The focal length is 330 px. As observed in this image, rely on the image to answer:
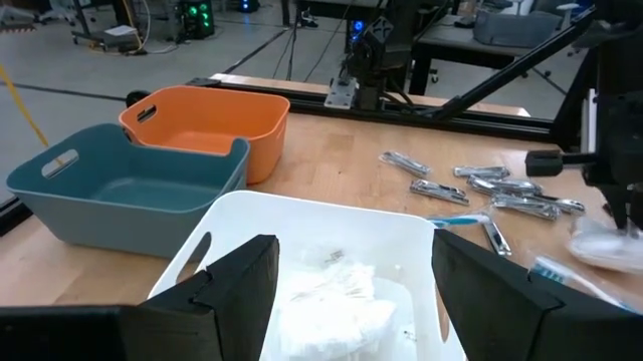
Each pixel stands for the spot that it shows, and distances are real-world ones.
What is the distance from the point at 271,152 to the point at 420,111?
0.34m

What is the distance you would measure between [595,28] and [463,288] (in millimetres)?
356

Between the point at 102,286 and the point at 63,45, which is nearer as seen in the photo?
the point at 102,286

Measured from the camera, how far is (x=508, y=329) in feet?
0.22

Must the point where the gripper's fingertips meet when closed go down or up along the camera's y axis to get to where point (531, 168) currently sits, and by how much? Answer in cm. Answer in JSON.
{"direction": "up", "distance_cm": 3.5}

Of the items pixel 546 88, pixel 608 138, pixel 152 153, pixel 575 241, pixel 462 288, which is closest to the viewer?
pixel 462 288

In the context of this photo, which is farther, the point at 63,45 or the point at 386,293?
the point at 63,45

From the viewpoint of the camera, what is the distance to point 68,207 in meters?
0.28

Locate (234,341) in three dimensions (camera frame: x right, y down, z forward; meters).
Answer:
(-0.019, 0.033, 0.068)

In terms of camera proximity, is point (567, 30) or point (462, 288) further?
point (567, 30)

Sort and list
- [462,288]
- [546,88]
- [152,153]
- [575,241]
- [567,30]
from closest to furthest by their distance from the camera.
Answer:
[462,288]
[575,241]
[152,153]
[567,30]
[546,88]

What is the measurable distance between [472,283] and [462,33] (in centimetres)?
118.7

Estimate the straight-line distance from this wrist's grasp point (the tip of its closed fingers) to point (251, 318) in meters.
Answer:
0.04

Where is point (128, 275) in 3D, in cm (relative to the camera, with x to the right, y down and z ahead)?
(-18.7, 8.7, 30.7)

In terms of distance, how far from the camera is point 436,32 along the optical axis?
1052 mm

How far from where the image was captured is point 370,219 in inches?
10.74

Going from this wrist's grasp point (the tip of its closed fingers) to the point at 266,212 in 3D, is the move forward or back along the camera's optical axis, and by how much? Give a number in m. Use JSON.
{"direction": "forward", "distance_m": 0.179}

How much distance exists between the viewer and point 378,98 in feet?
2.03

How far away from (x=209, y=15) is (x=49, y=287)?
16.446 feet

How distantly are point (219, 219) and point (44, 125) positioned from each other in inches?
108.21

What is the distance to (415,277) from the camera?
28.9cm

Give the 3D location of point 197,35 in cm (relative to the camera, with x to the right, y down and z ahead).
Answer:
(-173.0, -202.8, 440.7)

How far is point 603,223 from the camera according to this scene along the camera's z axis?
412mm

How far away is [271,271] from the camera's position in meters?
0.09

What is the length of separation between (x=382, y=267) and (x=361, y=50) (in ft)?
1.36

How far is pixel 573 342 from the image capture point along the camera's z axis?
0.05 metres

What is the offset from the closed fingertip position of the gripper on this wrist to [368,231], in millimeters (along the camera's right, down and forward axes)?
(28, 22, 170)
